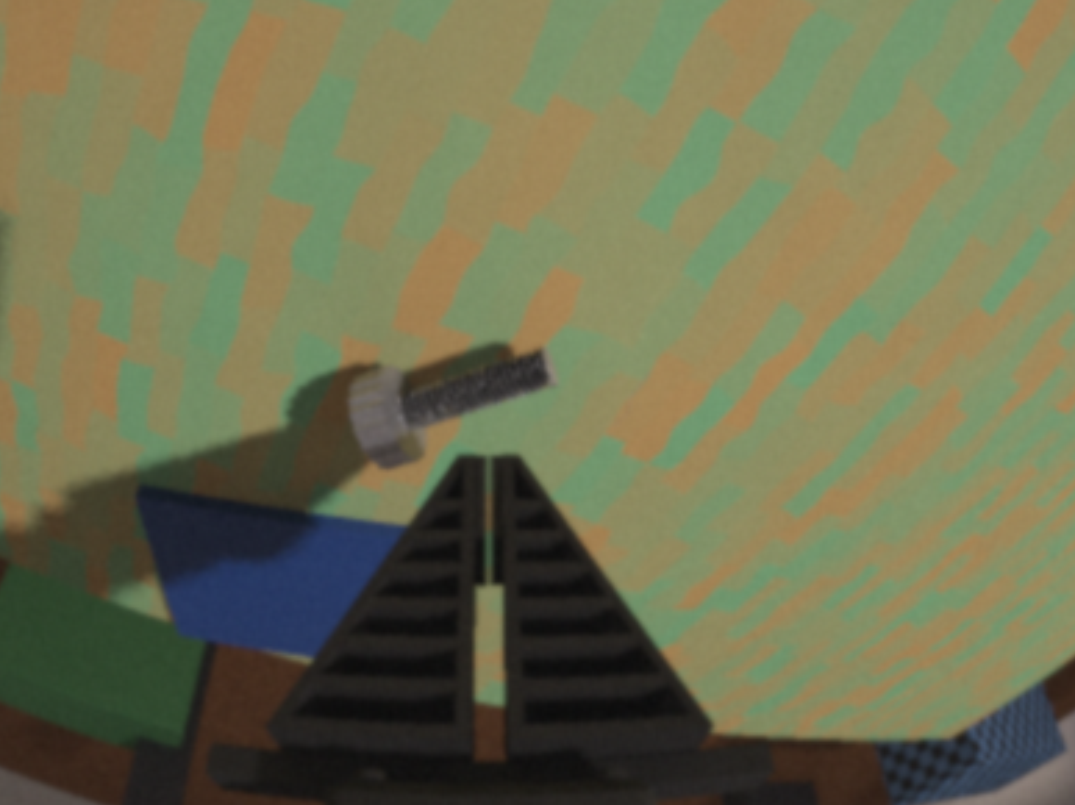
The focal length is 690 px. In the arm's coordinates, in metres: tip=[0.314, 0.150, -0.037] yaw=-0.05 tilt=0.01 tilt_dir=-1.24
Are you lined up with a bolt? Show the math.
Bolt: pixel (404, 414)
Spot straight below the gripper: (488, 374)
Offset right in the picture ≈ -0.019 m
Offset up in the picture ≈ 0.001 m
Picture right, in the arm's axes = (cos(yaw), sin(yaw)) = (cos(-0.05), sin(-0.05)) = (0.999, -0.050)
Picture up, in the arm's axes = (-sin(yaw), cos(yaw)) = (0.050, 0.999)
Move = offset right × picture right + offset up × picture up = -0.019 × (0.999, -0.050) + 0.001 × (0.050, 0.999) = (-0.019, 0.002) m
New position = tip + move = (0.314, 0.150) + (-0.019, 0.002) = (0.295, 0.152) m
Distance to move = √((-0.019)² + 0.002²) = 0.019 m
Lined up (within 0.02 m)? 0.019 < 0.02, so yes
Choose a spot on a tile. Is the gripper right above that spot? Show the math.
Tile: pixel (259, 567)
Spot straight below the gripper: (488, 374)
Offset right in the picture ≈ -0.076 m
Offset up in the picture ≈ -0.078 m
Picture right, in the arm's axes = (cos(yaw), sin(yaw)) = (cos(-0.05), sin(-0.05)) = (0.999, -0.050)
Picture up, in the arm's axes = (-sin(yaw), cos(yaw)) = (0.050, 0.999)
Move = offset right × picture right + offset up × picture up = -0.076 × (0.999, -0.050) + (-0.078) × (0.050, 0.999) = (-0.080, -0.074) m
New position = tip + move = (0.314, 0.150) + (-0.080, -0.074) = (0.234, 0.076) m
Distance to move = √((-0.080)² + (-0.074)²) = 0.109 m
Lined up (within 0.02 m)? 0.109 ≥ 0.02, so no
